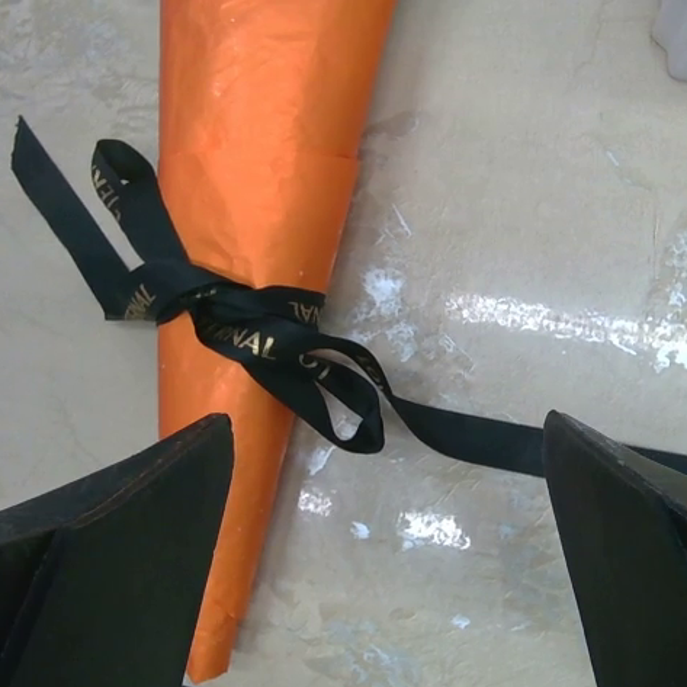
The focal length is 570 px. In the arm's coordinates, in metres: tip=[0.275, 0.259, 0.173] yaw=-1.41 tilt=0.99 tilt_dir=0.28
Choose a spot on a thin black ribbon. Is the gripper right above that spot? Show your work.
Thin black ribbon: pixel (262, 327)
Spot straight below the gripper: (443, 422)
Gap right in the image ≈ -0.068 m
Gap up in the image ≈ 0.040 m
Image right, in the arm's axes = (cos(yaw), sin(yaw)) = (cos(-1.41), sin(-1.41)) = (0.160, -0.987)
Image up, in the arm's axes = (-sin(yaw), cos(yaw)) = (0.987, 0.160)
Move = gap right × image right + gap up × image up = -0.068 × (0.160, -0.987) + 0.040 × (0.987, 0.160) = (0.029, 0.074) m
Target = tip + move = (0.275, 0.259) + (0.029, 0.074) = (0.304, 0.333) m
Length of the move = √(0.029² + 0.074²) = 0.079 m
Lined up (within 0.02 m)? 0.079 ≥ 0.02, so no
